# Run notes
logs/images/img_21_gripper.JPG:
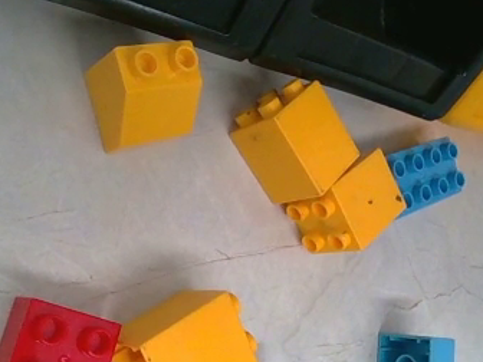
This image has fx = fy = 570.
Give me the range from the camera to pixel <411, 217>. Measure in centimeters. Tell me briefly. In this image, the depth of pixel <411, 217> is roughly 31.5 cm.
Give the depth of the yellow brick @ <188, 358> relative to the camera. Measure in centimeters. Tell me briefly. The yellow brick @ <188, 358> has a depth from the camera of 18.4 cm.
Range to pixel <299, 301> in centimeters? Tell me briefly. In this image, the depth of pixel <299, 301> is roughly 25.7 cm.
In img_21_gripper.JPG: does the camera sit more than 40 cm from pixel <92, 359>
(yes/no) no
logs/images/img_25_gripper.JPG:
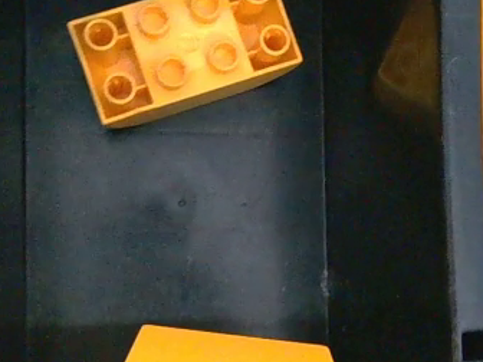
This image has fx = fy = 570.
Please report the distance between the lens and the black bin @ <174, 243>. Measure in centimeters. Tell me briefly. The black bin @ <174, 243> appears at a camera distance of 18.4 cm.
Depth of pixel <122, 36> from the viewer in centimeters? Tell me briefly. The depth of pixel <122, 36> is 16.3 cm.
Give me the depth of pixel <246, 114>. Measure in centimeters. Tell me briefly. Relative to the camera, pixel <246, 114> sits at a depth of 19.1 cm.
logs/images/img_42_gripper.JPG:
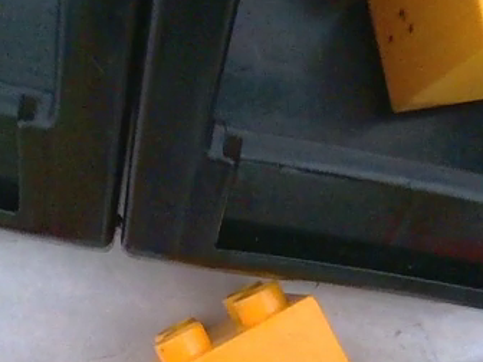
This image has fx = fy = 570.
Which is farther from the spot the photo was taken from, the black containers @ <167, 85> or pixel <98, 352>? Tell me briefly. Of the black containers @ <167, 85> and pixel <98, 352>, the more distant from the viewpoint is pixel <98, 352>.
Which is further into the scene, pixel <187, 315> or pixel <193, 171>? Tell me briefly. Of pixel <187, 315> and pixel <193, 171>, the camera is farther from pixel <187, 315>.
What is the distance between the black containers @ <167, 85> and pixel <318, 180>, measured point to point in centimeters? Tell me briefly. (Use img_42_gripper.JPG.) The direct distance between the black containers @ <167, 85> and pixel <318, 180> works out to 2.8 cm.
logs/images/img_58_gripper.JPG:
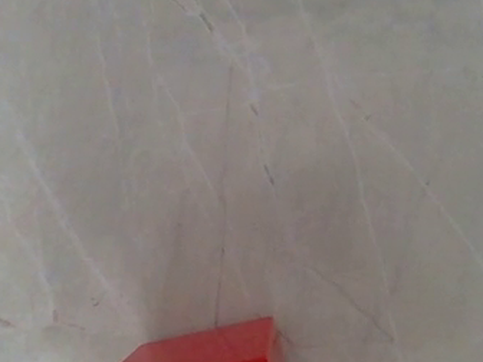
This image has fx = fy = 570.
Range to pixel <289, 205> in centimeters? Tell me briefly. From the viewpoint of this photo, pixel <289, 205> is 13.2 cm away.
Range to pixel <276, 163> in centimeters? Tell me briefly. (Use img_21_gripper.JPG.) Along the camera's viewing axis, pixel <276, 163> is 23.7 cm out.
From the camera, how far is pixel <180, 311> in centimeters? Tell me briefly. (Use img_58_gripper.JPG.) From where the picture was taken, pixel <180, 311> is about 13.2 cm away.
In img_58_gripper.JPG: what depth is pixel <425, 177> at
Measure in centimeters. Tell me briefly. The estimated depth of pixel <425, 177> from the camera is 13.0 cm.
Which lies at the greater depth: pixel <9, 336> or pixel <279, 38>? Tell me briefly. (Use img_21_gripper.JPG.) Measured from the camera, the farther of pixel <9, 336> and pixel <279, 38> is pixel <279, 38>.
